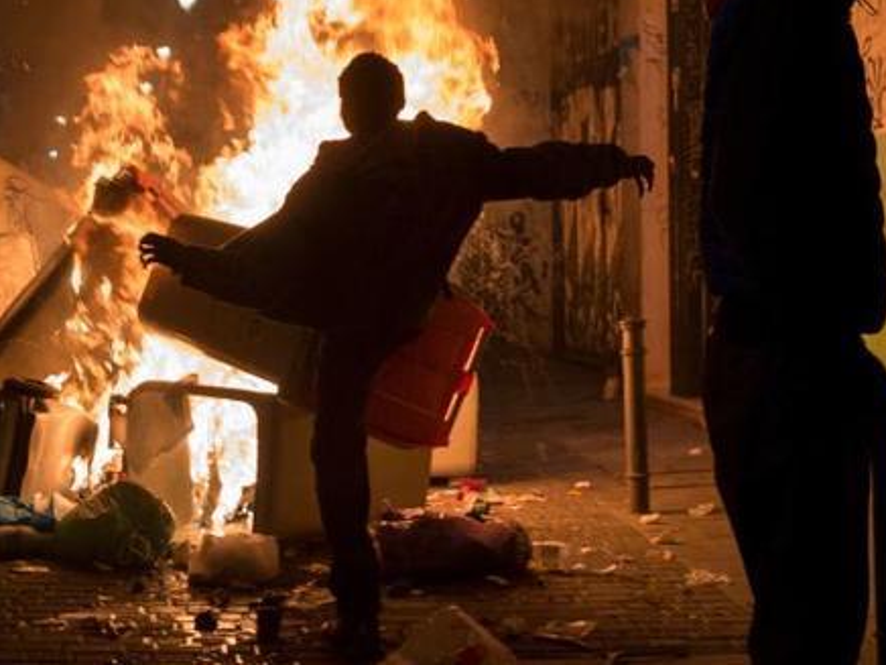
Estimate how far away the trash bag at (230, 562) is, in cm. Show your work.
Endpoints: (188, 561), (281, 557)
Real size: about 36.9 cm
Size in the image = sqrt((281 - 188)^2 + (561 - 557)^2) = 93 px
Focal length: about 1690 px
Depth = focal length * real size / size in the image = 1690 * 36.9 / 93 = 670.5 cm
